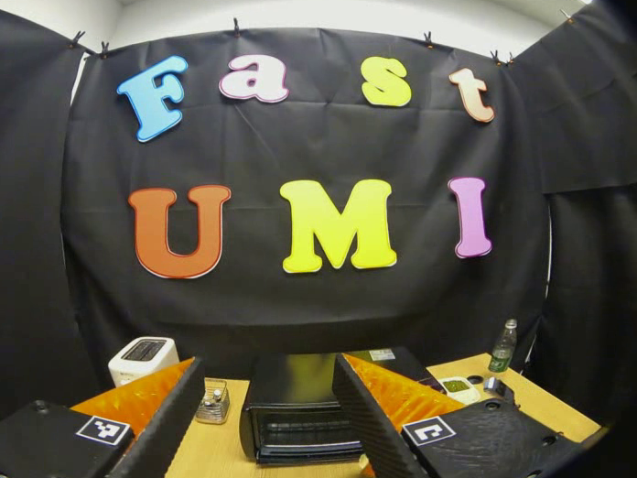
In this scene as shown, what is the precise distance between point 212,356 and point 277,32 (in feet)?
4.287

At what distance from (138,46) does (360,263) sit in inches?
49.10

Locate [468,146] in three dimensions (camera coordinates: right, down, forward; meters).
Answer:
(0.547, -0.362, 0.900)

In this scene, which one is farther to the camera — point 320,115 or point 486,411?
point 320,115

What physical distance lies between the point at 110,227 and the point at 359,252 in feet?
2.437

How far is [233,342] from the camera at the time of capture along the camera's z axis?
769 millimetres

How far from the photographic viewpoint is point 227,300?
0.769 meters

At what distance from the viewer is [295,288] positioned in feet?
2.618

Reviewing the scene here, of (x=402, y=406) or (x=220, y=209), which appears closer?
(x=402, y=406)

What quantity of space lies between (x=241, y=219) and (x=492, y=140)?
3.119 feet

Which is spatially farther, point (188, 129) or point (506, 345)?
point (188, 129)

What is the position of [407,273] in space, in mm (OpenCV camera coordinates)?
(271, 116, 847)

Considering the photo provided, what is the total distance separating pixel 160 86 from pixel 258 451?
1181 mm

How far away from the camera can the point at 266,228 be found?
31.28 inches

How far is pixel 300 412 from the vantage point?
1.210 ft

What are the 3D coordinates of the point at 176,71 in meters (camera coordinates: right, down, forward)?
(-0.474, -0.673, 0.776)

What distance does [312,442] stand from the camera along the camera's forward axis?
1.374 ft

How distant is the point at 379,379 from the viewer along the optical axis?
0.117m

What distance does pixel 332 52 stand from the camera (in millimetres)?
860

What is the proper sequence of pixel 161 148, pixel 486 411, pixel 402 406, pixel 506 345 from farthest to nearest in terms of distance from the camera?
pixel 161 148 → pixel 506 345 → pixel 402 406 → pixel 486 411

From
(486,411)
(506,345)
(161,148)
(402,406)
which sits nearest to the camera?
(486,411)

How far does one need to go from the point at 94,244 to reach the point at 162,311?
12.35 inches

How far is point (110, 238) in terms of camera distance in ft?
2.301
